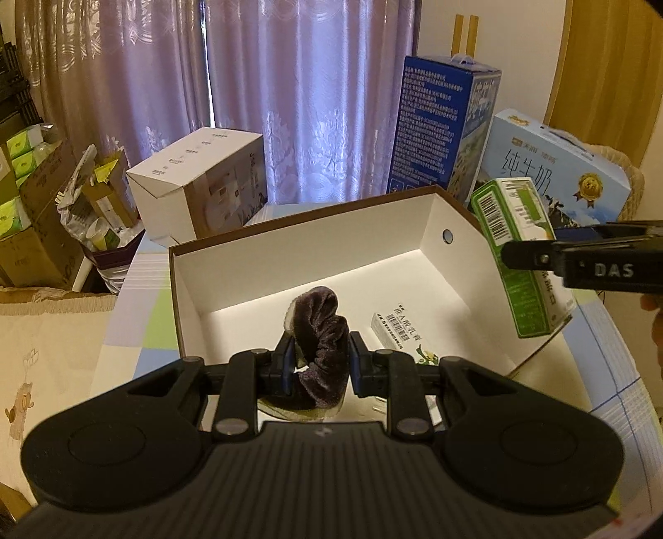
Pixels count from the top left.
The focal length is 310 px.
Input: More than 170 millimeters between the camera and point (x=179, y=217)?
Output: yes
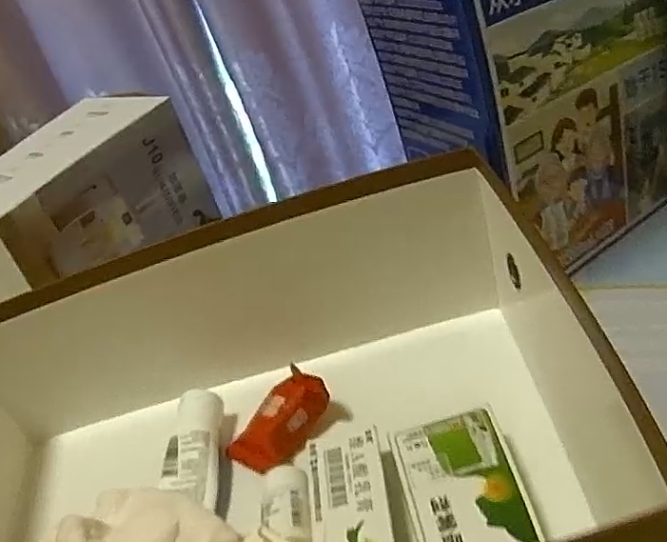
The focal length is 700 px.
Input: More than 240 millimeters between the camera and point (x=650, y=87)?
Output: yes
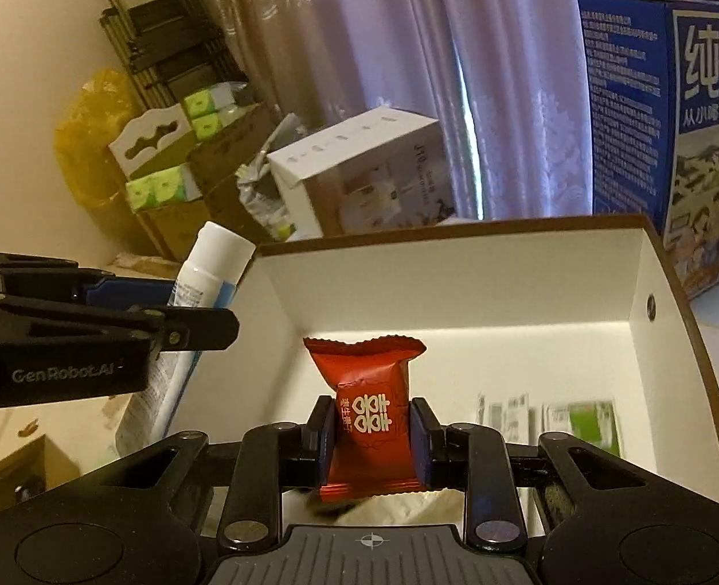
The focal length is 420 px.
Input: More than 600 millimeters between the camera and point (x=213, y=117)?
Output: yes
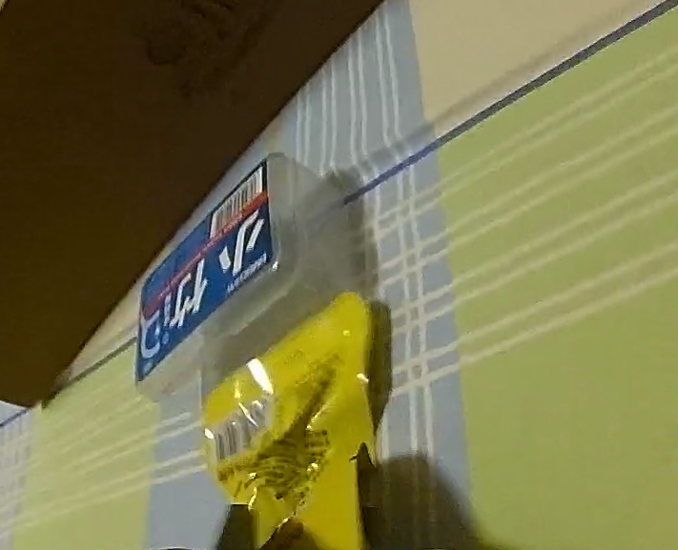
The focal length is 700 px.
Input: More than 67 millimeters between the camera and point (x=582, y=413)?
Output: yes
